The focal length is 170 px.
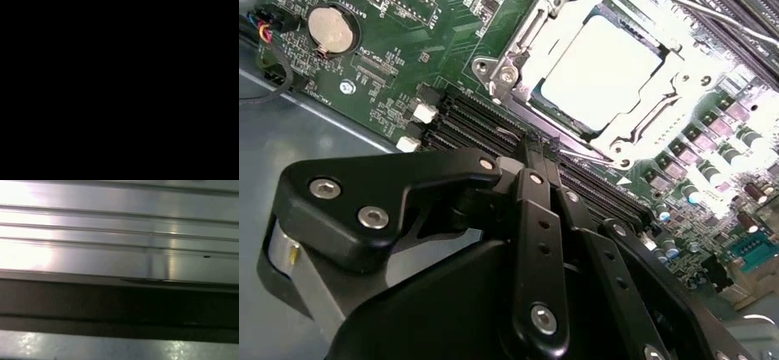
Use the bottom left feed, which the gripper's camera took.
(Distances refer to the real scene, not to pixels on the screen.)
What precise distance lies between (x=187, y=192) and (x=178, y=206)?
22mm

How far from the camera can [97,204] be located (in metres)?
0.216

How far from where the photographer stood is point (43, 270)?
8.64 inches

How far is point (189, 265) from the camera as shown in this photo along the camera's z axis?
9.07 inches

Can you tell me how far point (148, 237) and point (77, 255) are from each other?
0.094 m

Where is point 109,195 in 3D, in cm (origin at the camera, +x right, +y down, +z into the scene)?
(-1.2, -9.4, 21.6)

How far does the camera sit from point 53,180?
21.2 centimetres

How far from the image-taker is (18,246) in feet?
0.709

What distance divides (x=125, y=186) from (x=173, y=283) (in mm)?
139

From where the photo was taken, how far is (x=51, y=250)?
21.9 cm

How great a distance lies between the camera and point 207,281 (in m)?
0.232

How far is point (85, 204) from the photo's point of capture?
215 mm

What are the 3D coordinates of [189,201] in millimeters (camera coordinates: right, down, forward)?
(91, -88, 224)

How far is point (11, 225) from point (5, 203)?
0.028 meters

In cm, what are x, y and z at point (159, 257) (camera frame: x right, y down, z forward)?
(5.3, -1.7, 22.9)

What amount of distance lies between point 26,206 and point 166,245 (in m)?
0.186

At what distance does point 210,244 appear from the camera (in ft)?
0.759

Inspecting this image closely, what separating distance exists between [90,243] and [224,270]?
0.181 metres

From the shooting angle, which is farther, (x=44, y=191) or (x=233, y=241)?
(x=233, y=241)
